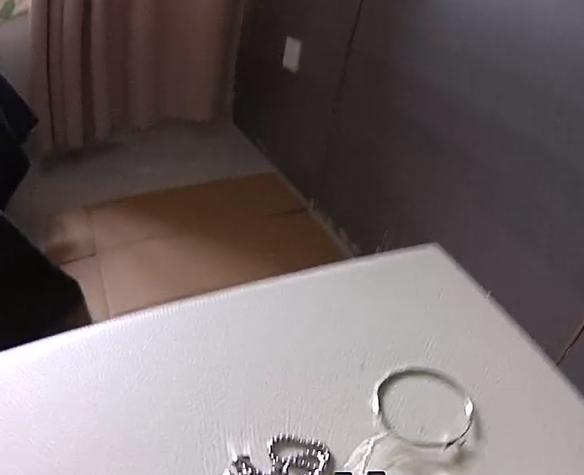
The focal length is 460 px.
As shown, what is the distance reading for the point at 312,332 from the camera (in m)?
0.245

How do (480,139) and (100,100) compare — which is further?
(100,100)

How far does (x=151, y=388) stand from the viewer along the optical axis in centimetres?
20.6

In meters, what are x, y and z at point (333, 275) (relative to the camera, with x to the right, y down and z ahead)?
(0.026, 0.024, 0.286)

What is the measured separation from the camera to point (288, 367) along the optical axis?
224mm

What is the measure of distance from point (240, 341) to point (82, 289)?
784 mm

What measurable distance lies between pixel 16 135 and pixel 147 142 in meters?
0.586

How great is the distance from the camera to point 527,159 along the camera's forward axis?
2.004 feet

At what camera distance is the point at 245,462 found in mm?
175

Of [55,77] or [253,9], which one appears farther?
[253,9]

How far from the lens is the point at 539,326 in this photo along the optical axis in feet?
2.009

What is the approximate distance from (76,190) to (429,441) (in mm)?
1272

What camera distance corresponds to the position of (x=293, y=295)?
0.268 m

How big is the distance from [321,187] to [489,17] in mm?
619

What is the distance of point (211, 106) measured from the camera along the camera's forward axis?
1.547m

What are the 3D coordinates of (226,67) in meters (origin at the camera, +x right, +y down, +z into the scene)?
(-0.233, -0.595, 1.519)

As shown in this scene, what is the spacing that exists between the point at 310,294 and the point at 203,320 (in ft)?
0.214

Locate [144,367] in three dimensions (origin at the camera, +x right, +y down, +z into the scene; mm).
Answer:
(-75, 60, 216)

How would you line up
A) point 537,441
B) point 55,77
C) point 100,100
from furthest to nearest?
point 100,100, point 55,77, point 537,441

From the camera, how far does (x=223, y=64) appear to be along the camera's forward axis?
149.4cm

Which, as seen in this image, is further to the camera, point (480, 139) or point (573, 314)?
point (480, 139)

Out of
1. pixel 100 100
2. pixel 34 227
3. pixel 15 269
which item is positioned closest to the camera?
pixel 15 269

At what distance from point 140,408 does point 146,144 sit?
55.61 inches
